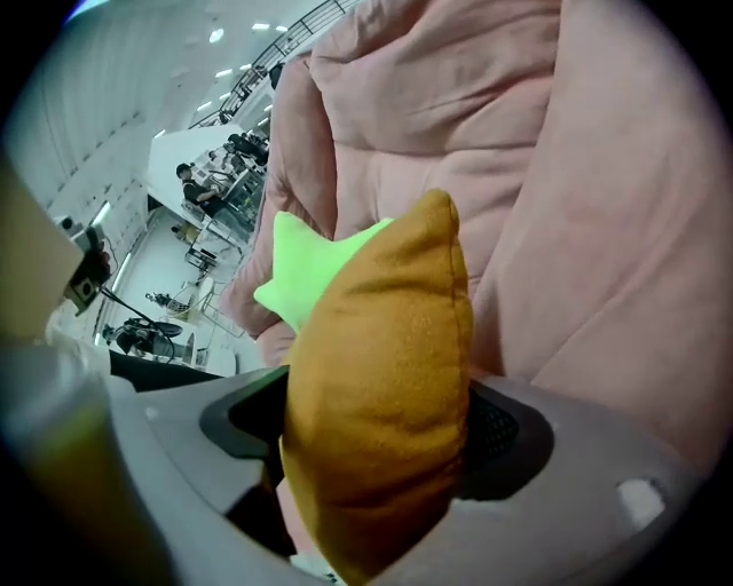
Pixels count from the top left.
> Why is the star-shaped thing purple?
It's bright green, not purple.
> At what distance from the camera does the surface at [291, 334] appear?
45.0 cm
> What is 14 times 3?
It's 42.
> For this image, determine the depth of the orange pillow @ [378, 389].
5.3 cm
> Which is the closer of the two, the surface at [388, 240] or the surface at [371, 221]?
The surface at [388, 240]
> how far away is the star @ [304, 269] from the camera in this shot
28.9 cm
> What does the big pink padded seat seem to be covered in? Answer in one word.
Fabric
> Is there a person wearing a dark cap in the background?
Yes, there is.
